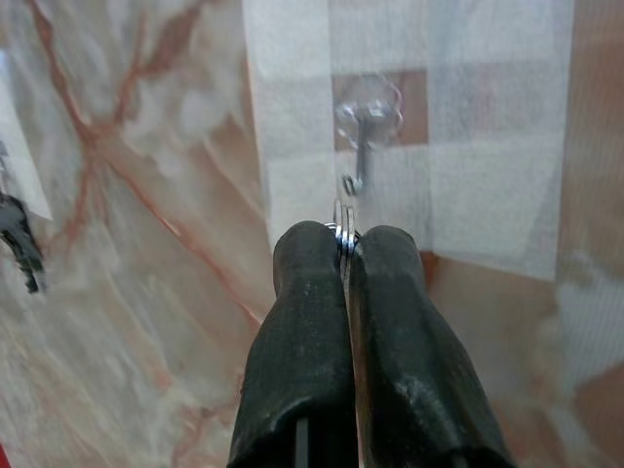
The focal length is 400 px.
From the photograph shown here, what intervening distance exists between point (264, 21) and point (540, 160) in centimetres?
10.1

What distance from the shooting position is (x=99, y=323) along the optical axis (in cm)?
29.5

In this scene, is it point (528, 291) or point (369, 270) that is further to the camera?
point (528, 291)

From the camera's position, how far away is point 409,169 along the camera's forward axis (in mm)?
127

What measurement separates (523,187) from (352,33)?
0.07m

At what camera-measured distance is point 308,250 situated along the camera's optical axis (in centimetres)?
8.9

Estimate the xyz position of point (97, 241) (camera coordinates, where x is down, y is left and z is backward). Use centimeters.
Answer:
(0.5, 14.2, -25.5)

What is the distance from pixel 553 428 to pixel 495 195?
8.3cm

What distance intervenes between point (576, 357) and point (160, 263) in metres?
0.20

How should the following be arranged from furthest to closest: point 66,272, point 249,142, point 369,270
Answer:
point 66,272 → point 249,142 → point 369,270

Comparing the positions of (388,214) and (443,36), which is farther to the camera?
(388,214)

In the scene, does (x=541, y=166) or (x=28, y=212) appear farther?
(x=28, y=212)

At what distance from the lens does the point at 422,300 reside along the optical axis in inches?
2.75

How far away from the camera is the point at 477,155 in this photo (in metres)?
0.12

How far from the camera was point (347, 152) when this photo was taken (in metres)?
0.14

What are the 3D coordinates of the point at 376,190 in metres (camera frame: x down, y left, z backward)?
(-0.015, -0.021, -0.136)

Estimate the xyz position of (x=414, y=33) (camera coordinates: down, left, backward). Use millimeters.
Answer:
(-57, -28, -113)

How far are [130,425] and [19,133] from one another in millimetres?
243

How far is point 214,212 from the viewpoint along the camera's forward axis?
0.604ft

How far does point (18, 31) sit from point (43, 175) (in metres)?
0.09

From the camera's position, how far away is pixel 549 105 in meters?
0.10

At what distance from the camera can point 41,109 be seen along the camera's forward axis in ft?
0.79

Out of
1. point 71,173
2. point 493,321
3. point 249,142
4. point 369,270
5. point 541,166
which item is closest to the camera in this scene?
point 369,270
